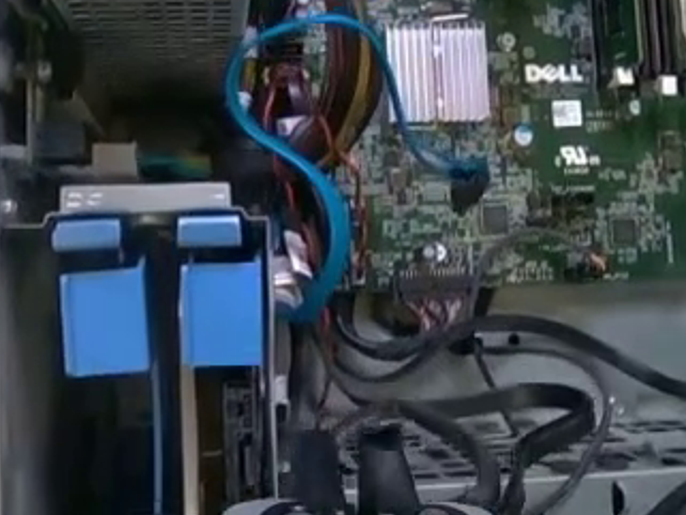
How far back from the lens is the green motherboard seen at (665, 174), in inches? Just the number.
15.2

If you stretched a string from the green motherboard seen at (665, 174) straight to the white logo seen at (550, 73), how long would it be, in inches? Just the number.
2.7

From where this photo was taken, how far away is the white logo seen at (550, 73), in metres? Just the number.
0.376

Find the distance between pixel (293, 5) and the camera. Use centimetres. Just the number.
33.5

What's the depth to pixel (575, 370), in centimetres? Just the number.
38.7

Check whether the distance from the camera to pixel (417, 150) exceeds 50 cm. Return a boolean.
false

